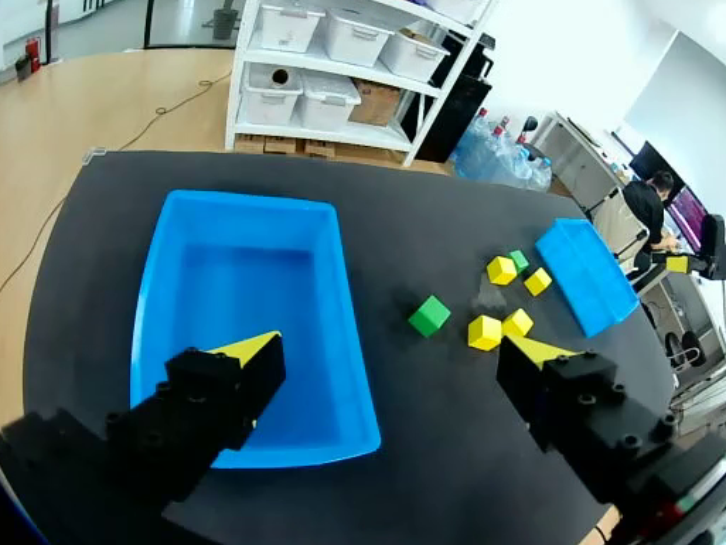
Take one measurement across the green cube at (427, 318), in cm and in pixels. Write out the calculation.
Real size ≈ 3.9 cm
Opposite edges: (417, 329), (442, 304)
Size in the image = √((442 - 417)² + (329 - 304)²) = 35 px
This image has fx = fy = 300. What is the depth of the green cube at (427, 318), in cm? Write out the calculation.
Depth = focal length · real size / size in the image = 300 · 3.9 / 35 = 33.4 cm
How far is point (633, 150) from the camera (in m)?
2.421
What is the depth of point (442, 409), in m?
0.263
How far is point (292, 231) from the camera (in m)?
0.297
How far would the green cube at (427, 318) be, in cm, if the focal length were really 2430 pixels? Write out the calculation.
Depth = focal length · real size / size in the image = 2430 · 3.9 / 35 = 270.8 cm
